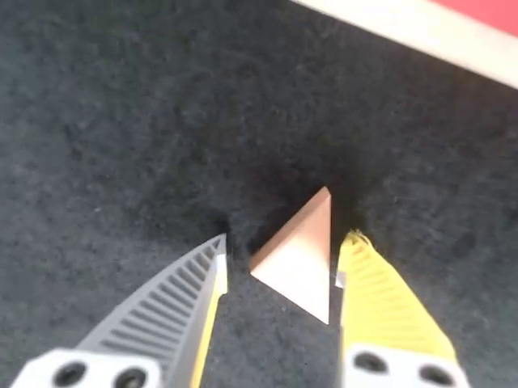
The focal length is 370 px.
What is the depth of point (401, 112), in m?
0.101
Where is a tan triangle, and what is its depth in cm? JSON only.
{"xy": [299, 259], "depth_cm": 11.4}
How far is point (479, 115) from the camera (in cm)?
10.2
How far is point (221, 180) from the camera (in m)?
0.108
